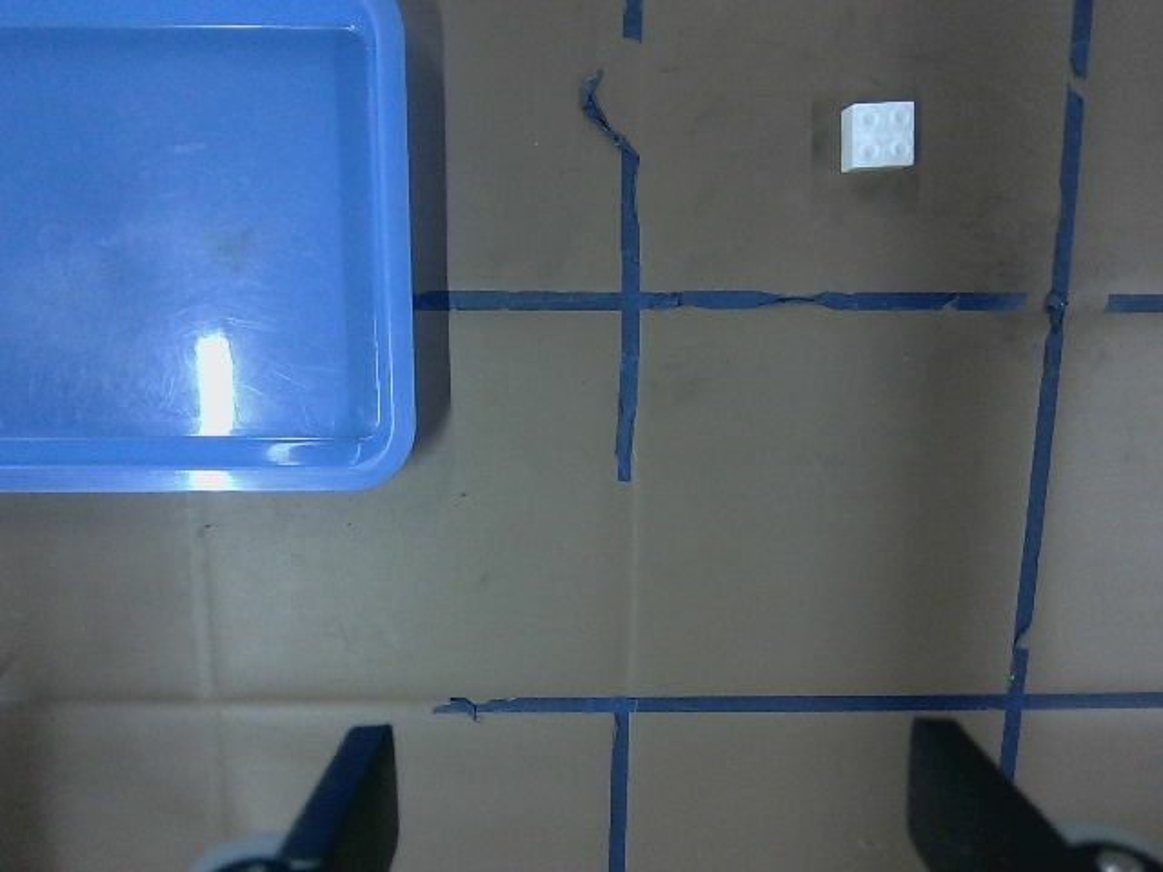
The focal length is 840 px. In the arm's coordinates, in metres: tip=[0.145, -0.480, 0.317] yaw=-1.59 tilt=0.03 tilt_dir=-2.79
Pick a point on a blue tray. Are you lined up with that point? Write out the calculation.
Blue tray: at (208, 280)
Where the gripper would land: (603, 471)
Offset right in the picture ≈ -0.214 m
Offset up in the picture ≈ 0.111 m
Picture right, in the arm's axes = (cos(yaw), sin(yaw)) = (cos(-1.59), sin(-1.59)) = (-0.019, -1.000)
Picture up, in the arm's axes = (-sin(yaw), cos(yaw)) = (1.000, -0.019)
Move = offset right · picture right + offset up · picture up = -0.214 · (-0.019, -1.000) + 0.111 · (1.000, -0.019) = (0.115, 0.212) m
Target = tip + move = (0.145, -0.480) + (0.115, 0.212) = (0.260, -0.268) m
Length of the move = √(0.115² + 0.212²) = 0.241 m
Lined up (within 0.02 m)? 0.241 ≥ 0.02, so no
